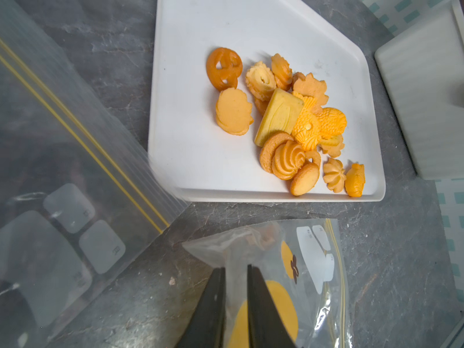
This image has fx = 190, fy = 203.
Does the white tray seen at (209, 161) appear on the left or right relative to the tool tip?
Left, that's it.
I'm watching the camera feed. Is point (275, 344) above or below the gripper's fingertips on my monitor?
Point (275, 344) appears below the gripper's fingertips in the photo.
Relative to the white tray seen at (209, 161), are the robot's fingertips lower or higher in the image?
The robot's fingertips are lower in the image.
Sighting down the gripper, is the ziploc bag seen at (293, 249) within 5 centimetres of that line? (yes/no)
no
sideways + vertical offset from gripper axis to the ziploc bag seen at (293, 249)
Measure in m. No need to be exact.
You'd move 0.06 metres to the right and 0.08 metres down.
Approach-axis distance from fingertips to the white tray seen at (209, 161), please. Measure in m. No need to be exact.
Close to 0.10 metres.
